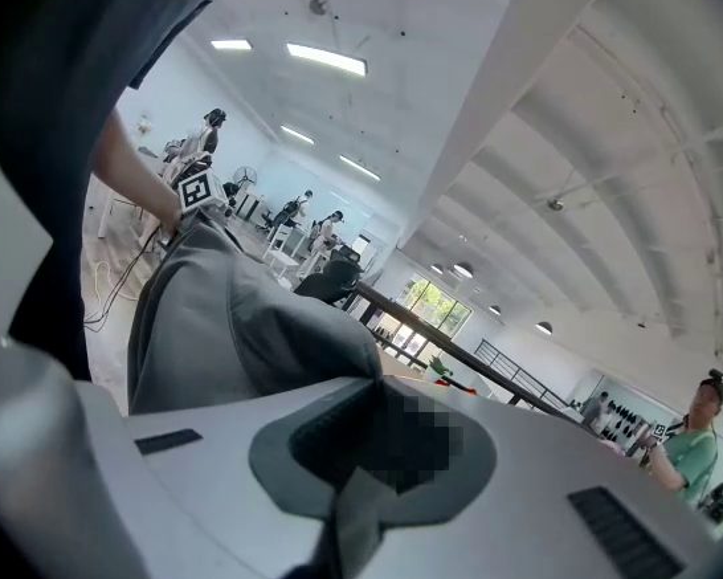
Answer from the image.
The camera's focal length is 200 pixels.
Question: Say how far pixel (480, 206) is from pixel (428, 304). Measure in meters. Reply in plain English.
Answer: Somewhere around 3.09 m.

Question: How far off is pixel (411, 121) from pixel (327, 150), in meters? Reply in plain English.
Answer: Roughly 3.03 m in a straight line.

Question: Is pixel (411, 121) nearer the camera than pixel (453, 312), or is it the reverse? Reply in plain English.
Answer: Closer: pixel (411, 121)

